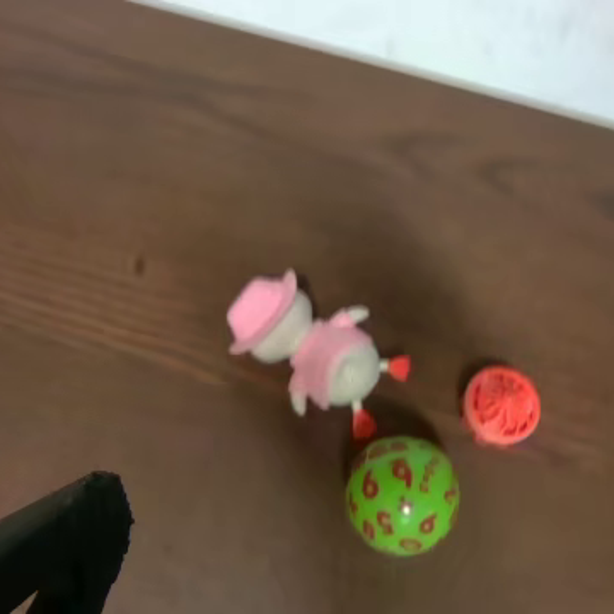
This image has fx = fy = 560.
In this image, is the green ball narrower than 10 centimetres?
A) Yes
B) No
-> A
Guess how far the green ball is from the lens.
A) 29.7 centimetres
B) 61.2 centimetres
C) 42.6 centimetres
-> A
